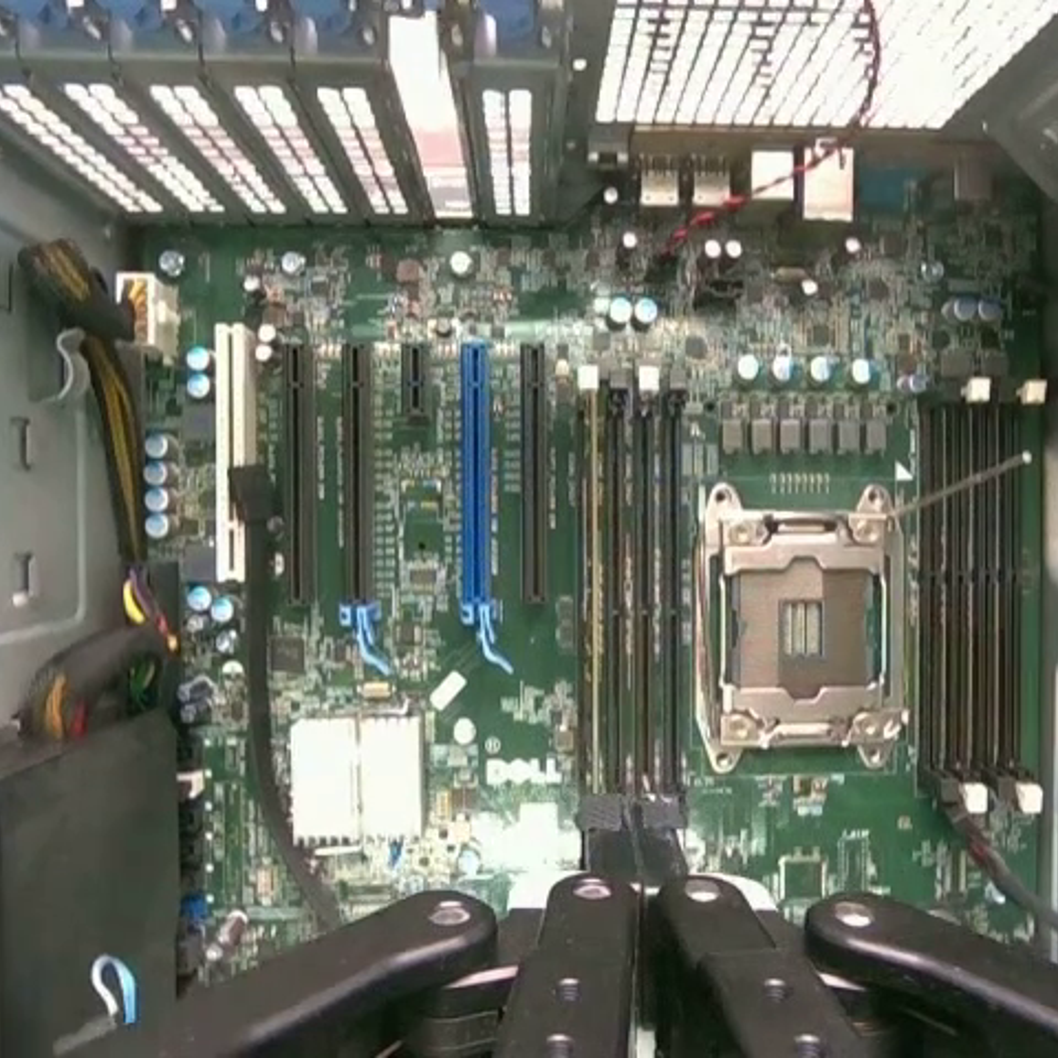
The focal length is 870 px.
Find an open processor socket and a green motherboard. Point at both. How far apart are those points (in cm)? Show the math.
Open processor socket: at (796, 629), depth ~ 31.2 cm
Green motherboard: at (430, 554), depth ~ 30.8 cm
Difference across the image ~ 13.3 cm
Depth difference = 31.2 - 30.8 = 0.4 cm
Straight-line distance = sqrt(difference across the image**2 + depth difference**2) = sqrt(13.3**2 + 0.4**2) = 13.3 cm
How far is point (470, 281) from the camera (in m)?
0.31
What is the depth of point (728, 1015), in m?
0.08
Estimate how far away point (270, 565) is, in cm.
30.3
